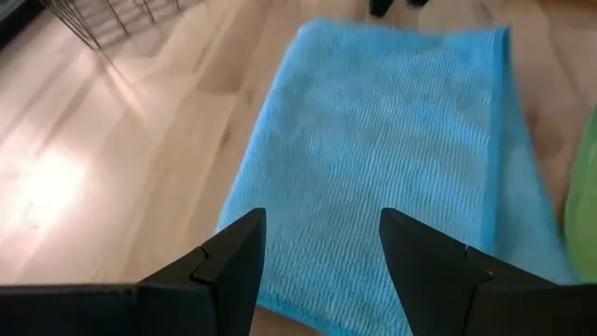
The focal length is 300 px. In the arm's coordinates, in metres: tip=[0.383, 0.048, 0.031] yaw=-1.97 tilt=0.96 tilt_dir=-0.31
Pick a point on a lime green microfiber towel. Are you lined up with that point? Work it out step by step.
Lime green microfiber towel: pixel (581, 204)
Spot straight below the gripper: (334, 262)
Gap right in the picture ≈ 0.124 m
Gap up in the picture ≈ 0.024 m
Picture right, in the arm's axes = (cos(yaw), sin(yaw)) = (cos(-1.97), sin(-1.97)) = (-0.389, -0.921)
Picture up, in the arm's axes = (-sin(yaw), cos(yaw)) = (0.921, -0.389)
Move = gap right × picture right + gap up × picture up = 0.124 × (-0.389, -0.921) + 0.024 × (0.921, -0.389) = (-0.026, -0.124) m
New position = tip + move = (0.383, 0.048) + (-0.026, -0.124) = (0.357, -0.076) m
Length of the move = √((-0.026)² + (-0.124)²) = 0.127 m
Lined up (within 0.02 m)? 0.127 ≥ 0.02, so no
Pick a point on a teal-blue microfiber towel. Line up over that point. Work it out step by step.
Teal-blue microfiber towel: pixel (390, 130)
Spot straight below the gripper: (334, 262)
Gap right in the picture ≈ 0.038 m
Gap up in the picture ≈ 0.077 m
Picture right, in the arm's axes = (cos(yaw), sin(yaw)) = (cos(-1.97), sin(-1.97)) = (-0.389, -0.921)
Picture up, in the arm's axes = (-sin(yaw), cos(yaw)) = (0.921, -0.389)
Move = gap right × picture right + gap up × picture up = 0.038 × (-0.389, -0.921) + 0.077 × (0.921, -0.389) = (0.056, -0.065) m
New position = tip + move = (0.383, 0.048) + (0.056, -0.065) = (0.439, -0.017) m
Length of the move = √(0.056² + (-0.065)²) = 0.086 m
Already lined up (within 0.02 m)? 0.086 ≥ 0.02, so no
